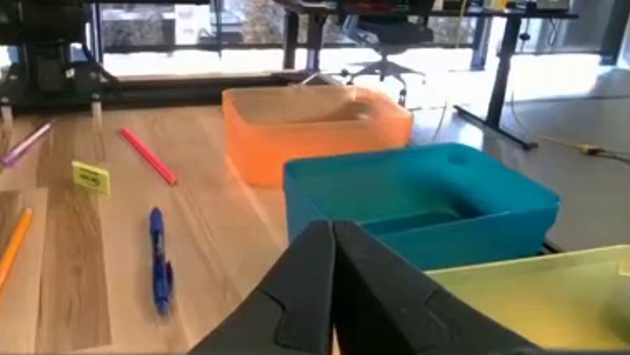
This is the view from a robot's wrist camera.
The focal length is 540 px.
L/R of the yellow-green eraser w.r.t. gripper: left
